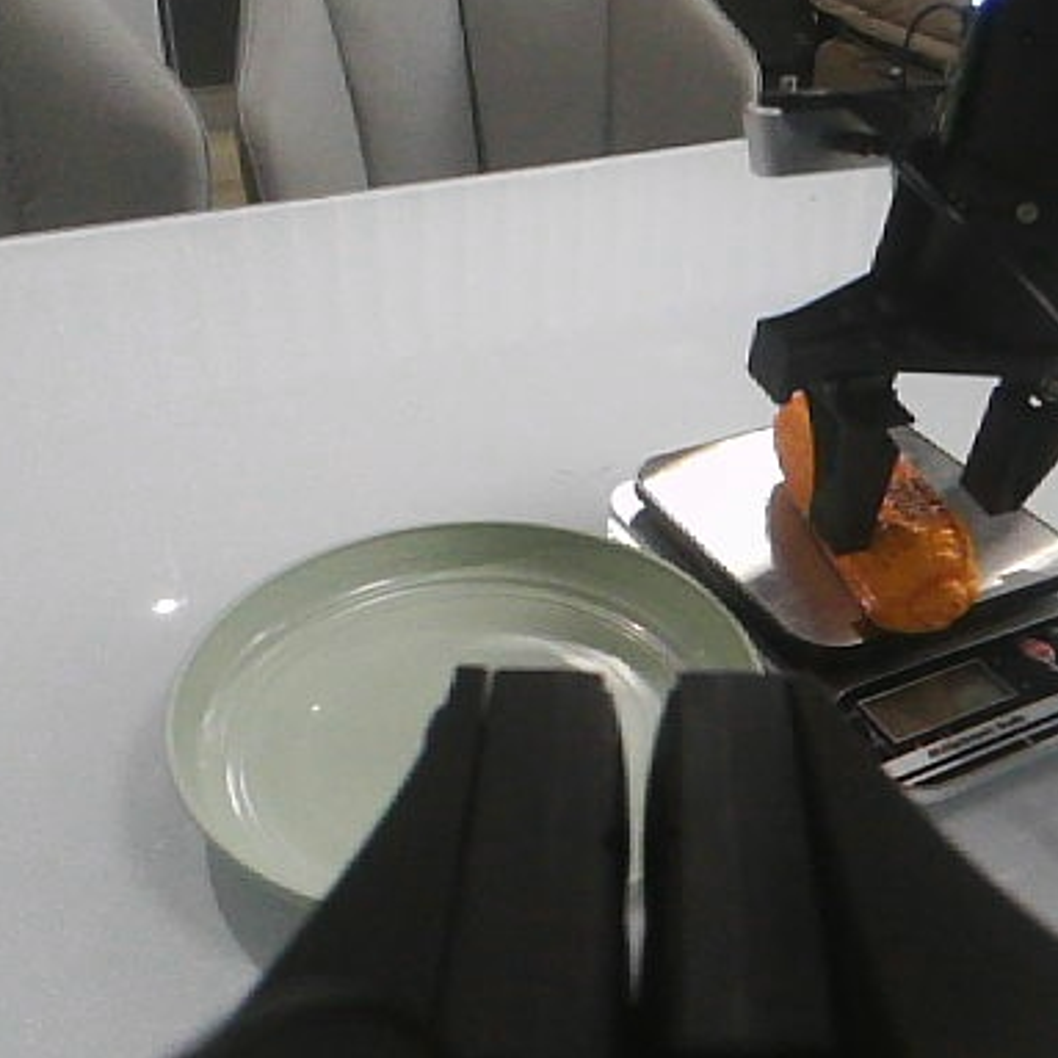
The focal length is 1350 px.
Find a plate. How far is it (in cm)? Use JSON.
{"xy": [310, 691], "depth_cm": 47.4}
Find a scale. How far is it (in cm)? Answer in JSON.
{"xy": [1045, 656], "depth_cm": 49.2}
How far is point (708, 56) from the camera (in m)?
1.239
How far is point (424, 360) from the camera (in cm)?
72.3
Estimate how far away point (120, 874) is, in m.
0.415
